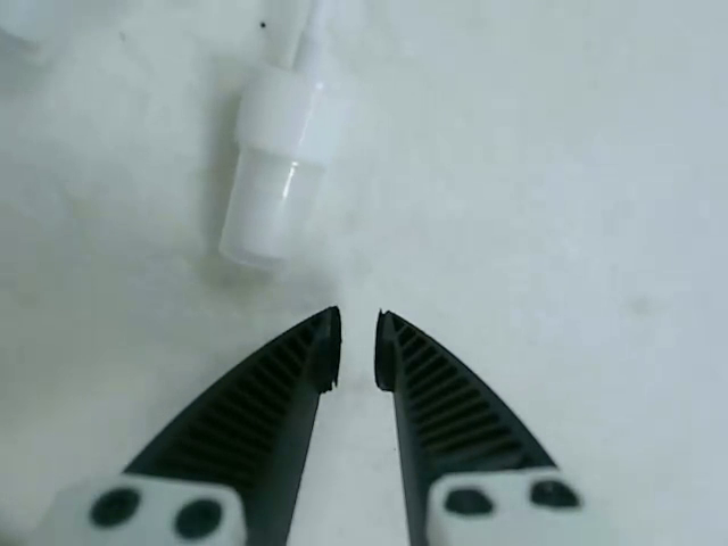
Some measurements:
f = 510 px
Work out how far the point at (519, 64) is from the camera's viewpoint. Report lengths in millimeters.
147 millimeters.
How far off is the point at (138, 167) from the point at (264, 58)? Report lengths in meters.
0.041 meters.
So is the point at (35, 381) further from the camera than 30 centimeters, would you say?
No.
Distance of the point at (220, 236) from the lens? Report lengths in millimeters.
134 millimeters.
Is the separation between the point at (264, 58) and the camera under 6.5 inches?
Yes.
